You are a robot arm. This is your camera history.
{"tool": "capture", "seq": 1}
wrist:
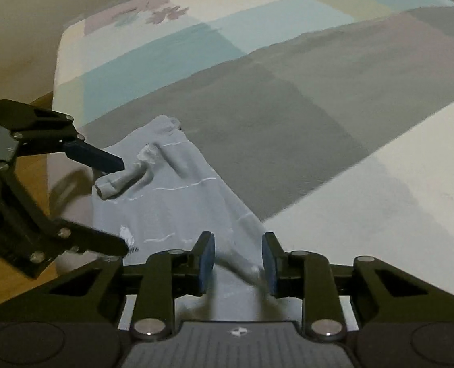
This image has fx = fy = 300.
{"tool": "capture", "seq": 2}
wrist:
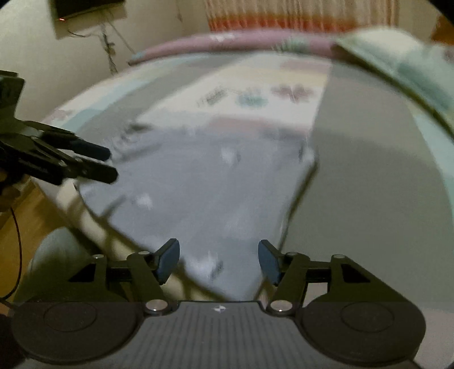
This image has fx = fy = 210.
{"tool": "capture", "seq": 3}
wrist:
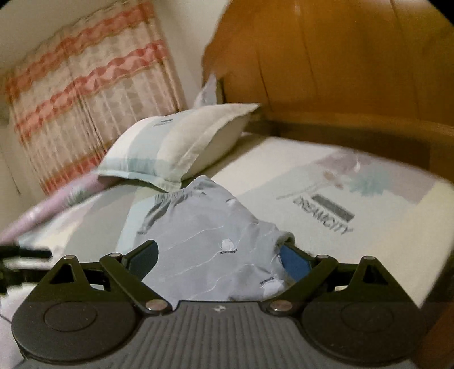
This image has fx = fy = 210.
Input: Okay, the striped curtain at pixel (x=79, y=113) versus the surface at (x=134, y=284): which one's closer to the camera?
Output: the surface at (x=134, y=284)
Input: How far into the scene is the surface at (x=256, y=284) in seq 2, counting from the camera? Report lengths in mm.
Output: 157 mm
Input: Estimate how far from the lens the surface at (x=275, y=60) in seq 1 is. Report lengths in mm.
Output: 366 mm
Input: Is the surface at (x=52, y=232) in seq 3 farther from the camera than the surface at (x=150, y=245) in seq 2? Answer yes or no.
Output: yes
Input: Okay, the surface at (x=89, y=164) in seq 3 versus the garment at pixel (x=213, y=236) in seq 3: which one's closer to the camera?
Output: the garment at pixel (x=213, y=236) in seq 3
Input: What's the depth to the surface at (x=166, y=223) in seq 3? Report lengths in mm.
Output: 346 mm
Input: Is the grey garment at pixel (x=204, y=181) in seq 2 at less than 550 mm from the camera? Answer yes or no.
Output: yes
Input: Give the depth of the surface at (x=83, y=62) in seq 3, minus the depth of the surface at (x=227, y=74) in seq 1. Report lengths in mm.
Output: 1482 mm
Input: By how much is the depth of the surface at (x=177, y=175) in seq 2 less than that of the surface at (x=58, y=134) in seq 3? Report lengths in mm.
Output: 1776 mm
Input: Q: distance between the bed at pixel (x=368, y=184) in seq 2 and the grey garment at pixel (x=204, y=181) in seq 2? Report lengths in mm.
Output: 198 mm
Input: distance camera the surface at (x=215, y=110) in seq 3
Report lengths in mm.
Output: 621 mm
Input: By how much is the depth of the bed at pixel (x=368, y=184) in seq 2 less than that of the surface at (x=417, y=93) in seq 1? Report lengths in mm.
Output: 81 mm
